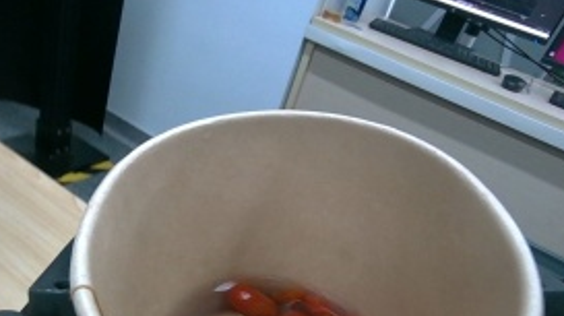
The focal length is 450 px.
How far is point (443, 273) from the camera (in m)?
0.092
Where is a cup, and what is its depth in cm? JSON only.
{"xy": [381, 219], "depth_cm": 11.1}
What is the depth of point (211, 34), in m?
1.531
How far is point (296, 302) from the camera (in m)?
0.136
